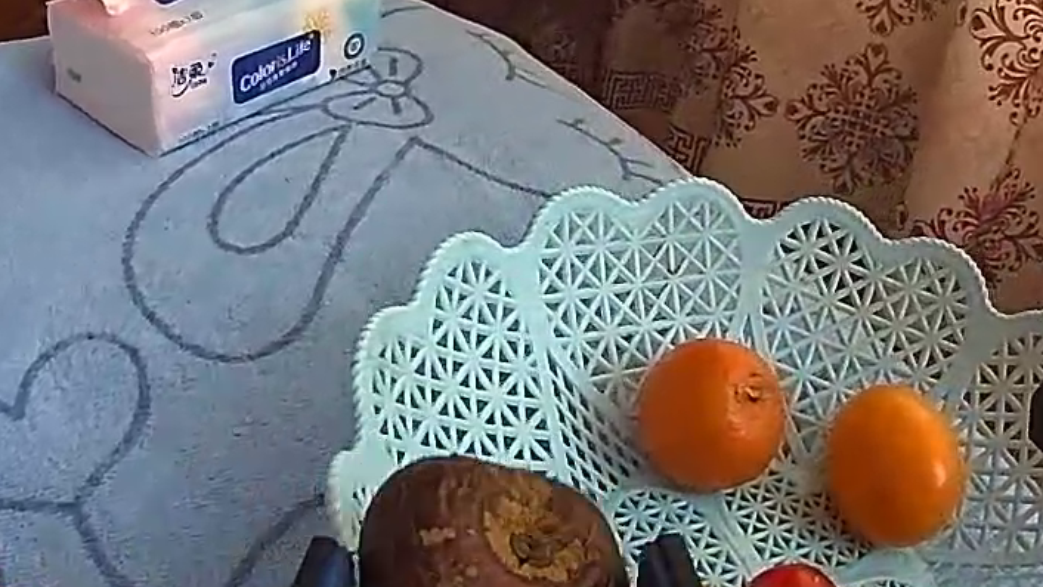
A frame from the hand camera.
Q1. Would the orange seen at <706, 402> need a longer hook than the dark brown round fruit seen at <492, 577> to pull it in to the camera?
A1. Yes.

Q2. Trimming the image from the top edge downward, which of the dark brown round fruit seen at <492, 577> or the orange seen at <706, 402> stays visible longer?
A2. The dark brown round fruit.

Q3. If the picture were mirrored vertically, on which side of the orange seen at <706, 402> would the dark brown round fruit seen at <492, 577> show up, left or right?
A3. Left.

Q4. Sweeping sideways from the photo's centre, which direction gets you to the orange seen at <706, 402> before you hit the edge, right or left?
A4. Right.

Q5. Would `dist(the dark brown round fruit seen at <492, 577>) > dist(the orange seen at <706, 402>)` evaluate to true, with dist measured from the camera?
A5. No.

